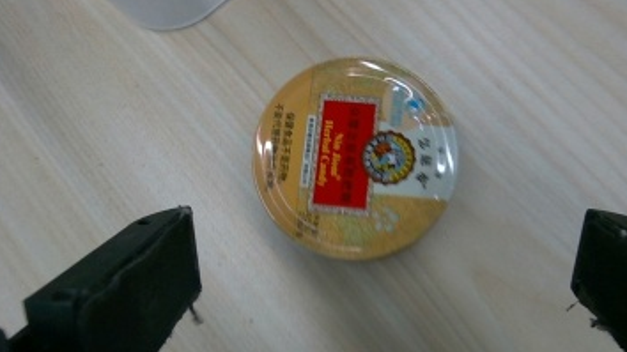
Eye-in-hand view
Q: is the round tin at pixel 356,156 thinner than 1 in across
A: No
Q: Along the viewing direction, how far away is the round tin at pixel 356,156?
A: It's roughly 0.14 m from the lens.
